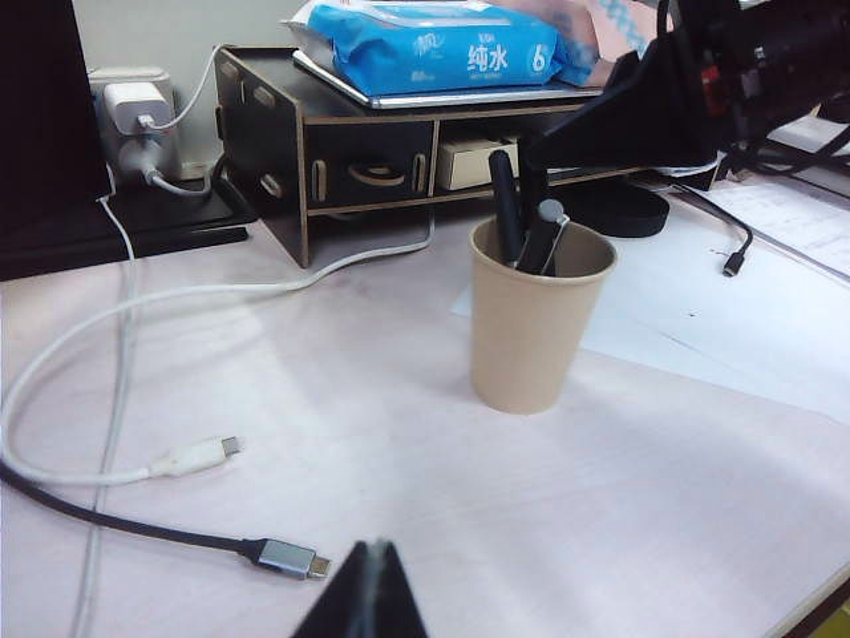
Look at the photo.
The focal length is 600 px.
Looking at this frame, should the TCP go left to align with the marker at (550,219)? True or false?

false

Sighting down the gripper, is the crinkled blue wet-wipe pack within 3 cm of that line? True or false?

false

How far in the gripper's pointing direction does the crinkled blue wet-wipe pack lie beyond the fingertips (centimeters)?

38.3 cm

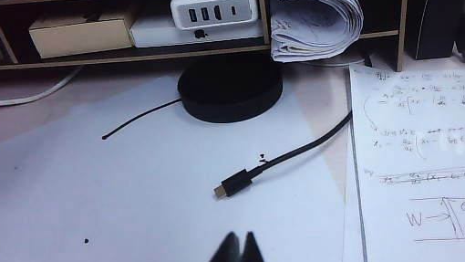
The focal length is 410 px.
Looking at this frame, should the TCP go left to align with the written sheet at (462,150)? True or false?

false

How far in the gripper's pointing direction does the written sheet at (462,150) lie beyond the fingertips (centimeters)?

17.6 cm

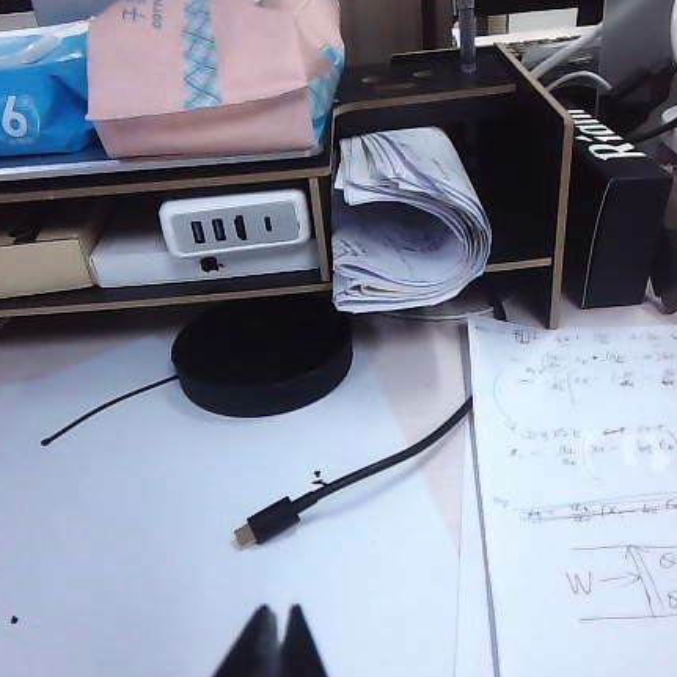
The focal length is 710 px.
Looking at this frame, should the TCP go left to align with the written sheet at (662,465)? True or false?

false

How far in the gripper's pointing direction does the written sheet at (662,465) lie beyond the fingertips (centimeters)?

17.5 cm

